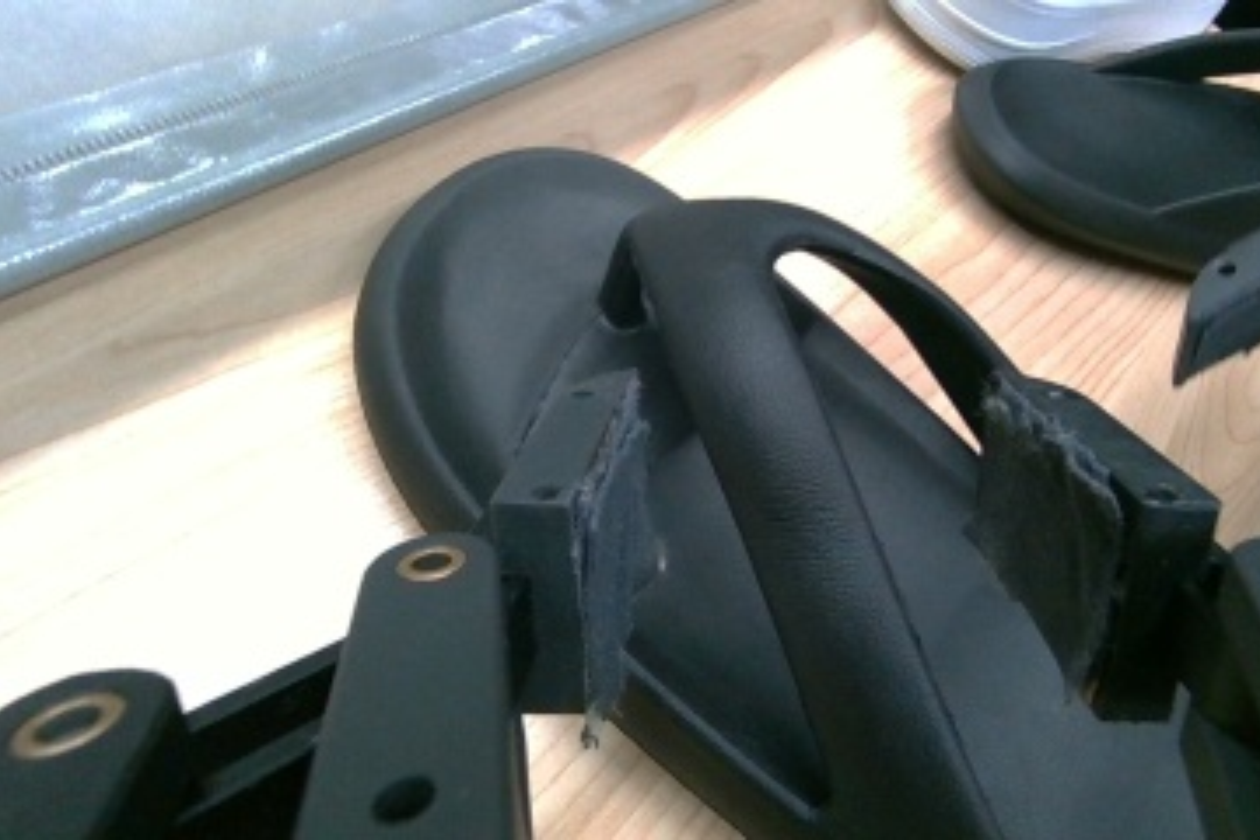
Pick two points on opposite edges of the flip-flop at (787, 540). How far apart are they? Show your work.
Actual size ~ 13.0 cm
Opposite edges: (639, 740), (957, 314)
Size in pixels = sqrt((957 - 639)**2 + (740 - 314)**2) = 532 px
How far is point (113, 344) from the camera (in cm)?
16.8
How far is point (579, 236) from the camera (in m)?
0.204
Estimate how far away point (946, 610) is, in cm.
18.0
